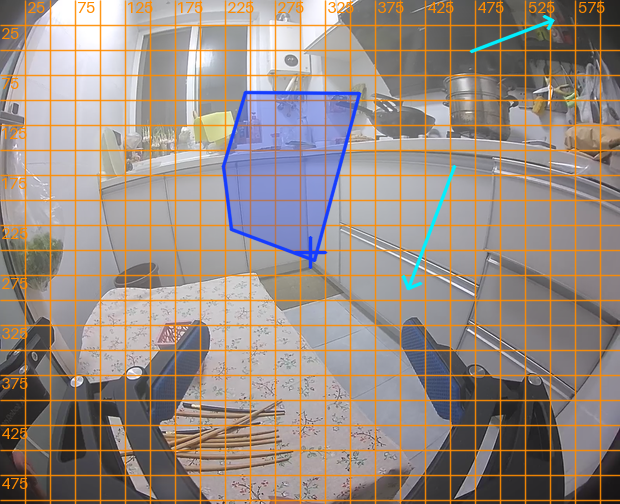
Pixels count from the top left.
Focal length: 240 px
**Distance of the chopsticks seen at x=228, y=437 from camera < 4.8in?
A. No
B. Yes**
A. No

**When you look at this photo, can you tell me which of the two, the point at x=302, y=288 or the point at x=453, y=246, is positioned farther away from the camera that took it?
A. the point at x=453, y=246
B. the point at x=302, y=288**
B. the point at x=302, y=288

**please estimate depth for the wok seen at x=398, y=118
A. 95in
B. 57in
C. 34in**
C. 34in

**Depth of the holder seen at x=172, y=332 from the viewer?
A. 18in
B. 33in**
A. 18in

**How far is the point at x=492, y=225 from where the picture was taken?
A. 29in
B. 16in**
B. 16in

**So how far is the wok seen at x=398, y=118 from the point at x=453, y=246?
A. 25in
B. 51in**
A. 25in

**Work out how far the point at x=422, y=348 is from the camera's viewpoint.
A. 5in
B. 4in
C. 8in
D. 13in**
B. 4in

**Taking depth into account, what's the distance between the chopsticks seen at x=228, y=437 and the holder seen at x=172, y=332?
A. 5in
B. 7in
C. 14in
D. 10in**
D. 10in

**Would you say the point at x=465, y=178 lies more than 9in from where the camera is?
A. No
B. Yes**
B. Yes

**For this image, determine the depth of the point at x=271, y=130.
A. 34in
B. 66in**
B. 66in

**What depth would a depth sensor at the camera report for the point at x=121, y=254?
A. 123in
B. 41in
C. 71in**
B. 41in

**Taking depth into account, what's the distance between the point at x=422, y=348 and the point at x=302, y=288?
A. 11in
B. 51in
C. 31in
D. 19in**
B. 51in

